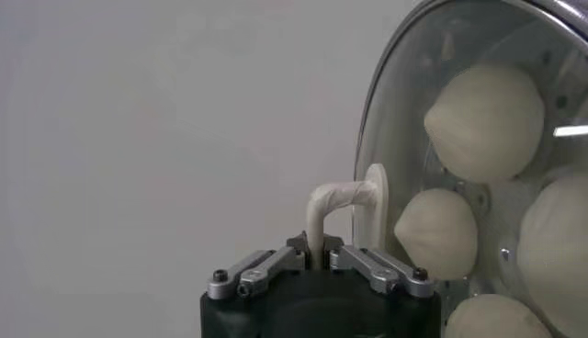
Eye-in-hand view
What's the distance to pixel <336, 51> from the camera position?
Approx. 47.1 cm

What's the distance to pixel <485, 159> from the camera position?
Approx. 18.4 cm

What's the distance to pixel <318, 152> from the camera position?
Approx. 47.8 cm

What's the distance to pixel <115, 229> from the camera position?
Approx. 45.9 cm

